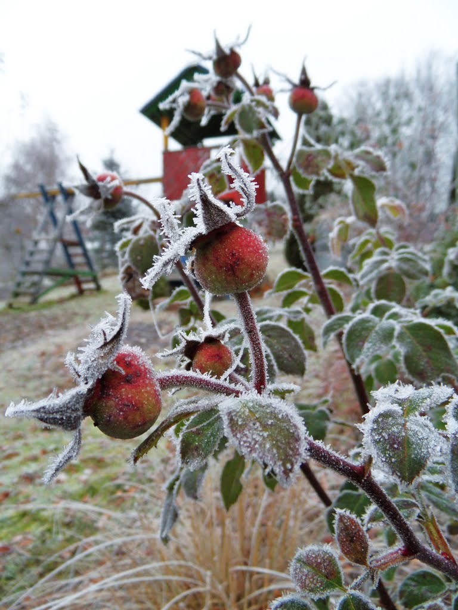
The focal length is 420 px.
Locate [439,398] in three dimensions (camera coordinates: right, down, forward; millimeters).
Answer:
(150, 67, 299)

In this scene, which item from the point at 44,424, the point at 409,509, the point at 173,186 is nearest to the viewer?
the point at 44,424

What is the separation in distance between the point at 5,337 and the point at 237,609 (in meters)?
4.81

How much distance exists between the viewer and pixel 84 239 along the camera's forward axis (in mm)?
11352

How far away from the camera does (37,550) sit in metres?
1.49

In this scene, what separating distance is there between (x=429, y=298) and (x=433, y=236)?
3.41 meters

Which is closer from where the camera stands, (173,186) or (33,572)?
(33,572)

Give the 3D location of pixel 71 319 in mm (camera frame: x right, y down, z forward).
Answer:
(-2110, 195, 5637)

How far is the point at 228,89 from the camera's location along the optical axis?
0.82m

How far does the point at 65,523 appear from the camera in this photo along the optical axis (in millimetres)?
1683

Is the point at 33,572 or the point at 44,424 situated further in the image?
the point at 33,572

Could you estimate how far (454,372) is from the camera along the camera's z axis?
0.55 m

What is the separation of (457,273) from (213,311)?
1966mm

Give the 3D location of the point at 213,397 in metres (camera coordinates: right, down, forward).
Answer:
(-0.01, 0.07, 0.30)

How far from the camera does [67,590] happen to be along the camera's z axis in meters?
1.26

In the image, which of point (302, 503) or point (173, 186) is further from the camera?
point (173, 186)

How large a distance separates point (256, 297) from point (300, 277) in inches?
136

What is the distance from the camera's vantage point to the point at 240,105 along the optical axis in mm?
691

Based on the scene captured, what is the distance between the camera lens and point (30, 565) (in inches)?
56.5

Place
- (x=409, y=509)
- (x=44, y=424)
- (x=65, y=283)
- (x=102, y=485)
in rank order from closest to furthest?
(x=44, y=424) → (x=409, y=509) → (x=102, y=485) → (x=65, y=283)

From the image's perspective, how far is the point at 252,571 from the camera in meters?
1.15

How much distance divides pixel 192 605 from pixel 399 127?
1150 centimetres

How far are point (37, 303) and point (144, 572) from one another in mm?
6608
